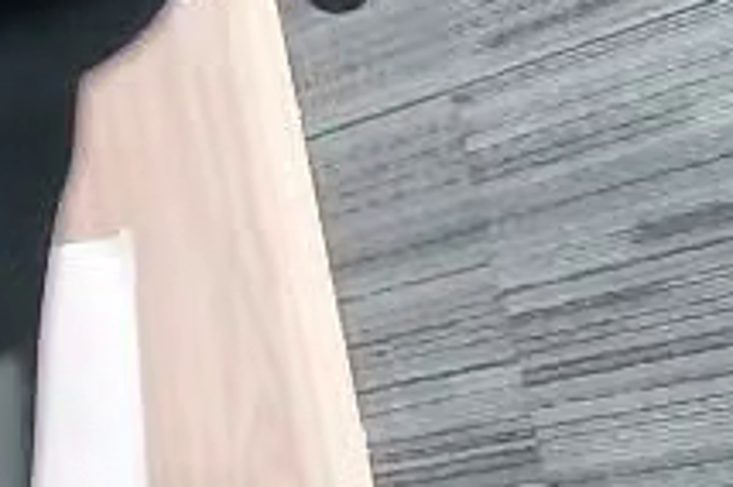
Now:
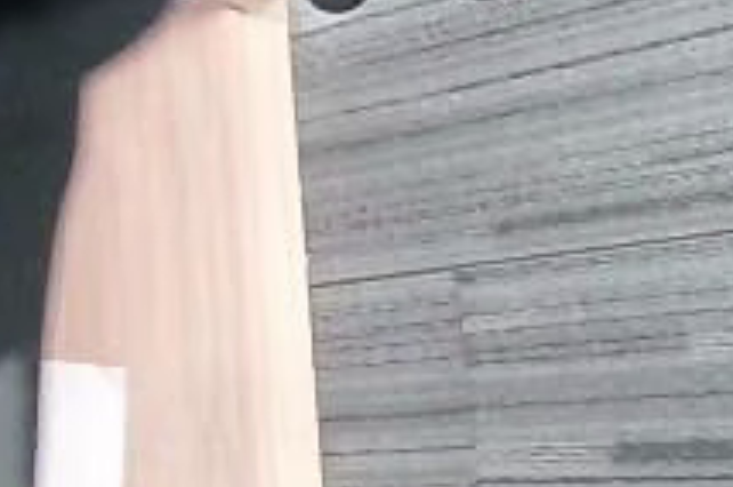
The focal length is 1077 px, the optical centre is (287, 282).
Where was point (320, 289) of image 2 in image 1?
[318, 138]
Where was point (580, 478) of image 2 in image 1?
[603, 267]
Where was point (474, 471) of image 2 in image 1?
[494, 285]
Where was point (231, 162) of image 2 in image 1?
[213, 9]
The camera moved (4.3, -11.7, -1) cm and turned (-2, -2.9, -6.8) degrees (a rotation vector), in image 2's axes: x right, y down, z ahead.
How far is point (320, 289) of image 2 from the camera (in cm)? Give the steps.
In image 1: (318, 138)
Lens distortion: small
Without the rotation = (318, 138) rotated by (2, 2.9, 6.8) degrees = (392, 107)
Disparity in y = 107 − 289 = -182 px
Pixels from centre = 107 − 282 = -175 px
Depth = (focal length × move down − pixels from centre × move ahead) ÷ disparity = (1077 × (-11.7) − (-175) × (-1)) ÷ (-182) = (-12600.9 − 175) ÷ (-182) = -12775.9 ÷ (-182) = 70.2 cm
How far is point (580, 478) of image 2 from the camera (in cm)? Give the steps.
In image 1: (603, 267)
Lens distortion: small
Without the rotation = (603, 267) rotated by (2, 2.9, 6.8) degrees = (665, 270)
Disparity in y = 270 − 478 = -208 px
Pixels from centre = 270 − 282 = -12 px
Depth = (focal length × move down − pixels from centre × move ahead) ÷ disparity = (1077 × (-11.7) − (-12) × (-1)) ÷ (-208) = (-12600.9 − 12) ÷ (-208) = -12612.9 ÷ (-208) = 60.6 cm
